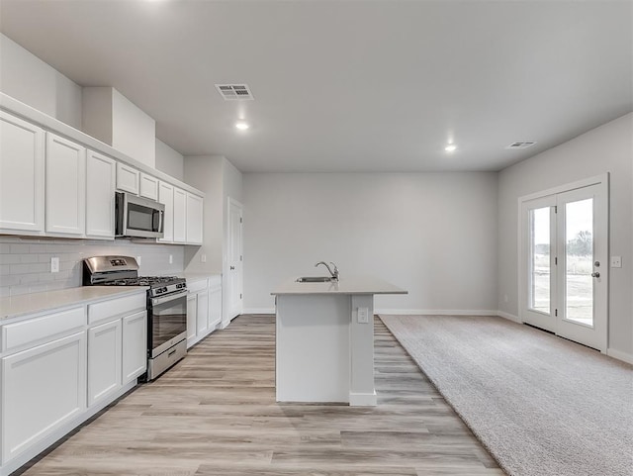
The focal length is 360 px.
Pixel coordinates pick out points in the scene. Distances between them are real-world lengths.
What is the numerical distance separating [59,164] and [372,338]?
2670 millimetres

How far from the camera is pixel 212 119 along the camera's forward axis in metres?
3.99

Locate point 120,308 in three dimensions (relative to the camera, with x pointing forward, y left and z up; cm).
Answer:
(287, 156, -56)

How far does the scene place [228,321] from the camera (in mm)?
5809

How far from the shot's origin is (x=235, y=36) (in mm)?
2457

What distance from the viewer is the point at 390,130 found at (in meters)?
4.40

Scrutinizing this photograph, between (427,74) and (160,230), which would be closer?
(427,74)

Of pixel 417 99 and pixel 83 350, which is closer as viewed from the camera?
pixel 83 350

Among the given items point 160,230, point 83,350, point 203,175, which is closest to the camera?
point 83,350

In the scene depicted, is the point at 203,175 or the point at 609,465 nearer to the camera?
the point at 609,465

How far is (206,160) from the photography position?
5598 mm

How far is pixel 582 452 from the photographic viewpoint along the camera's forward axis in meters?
2.18

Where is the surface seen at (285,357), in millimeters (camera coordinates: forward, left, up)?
(2951, 255, -981)

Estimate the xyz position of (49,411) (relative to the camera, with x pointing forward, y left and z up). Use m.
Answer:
(2.13, 1.58, -1.03)

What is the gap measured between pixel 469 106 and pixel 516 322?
159 inches

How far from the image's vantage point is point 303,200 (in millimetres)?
6793

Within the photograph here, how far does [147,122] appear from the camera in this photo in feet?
12.8

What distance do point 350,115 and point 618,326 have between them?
379cm

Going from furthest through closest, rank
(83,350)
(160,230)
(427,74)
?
1. (160,230)
2. (427,74)
3. (83,350)

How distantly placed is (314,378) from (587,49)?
3232 mm

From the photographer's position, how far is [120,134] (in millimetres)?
3387

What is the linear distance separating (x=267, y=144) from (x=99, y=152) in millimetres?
2365

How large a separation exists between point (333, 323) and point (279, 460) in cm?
109
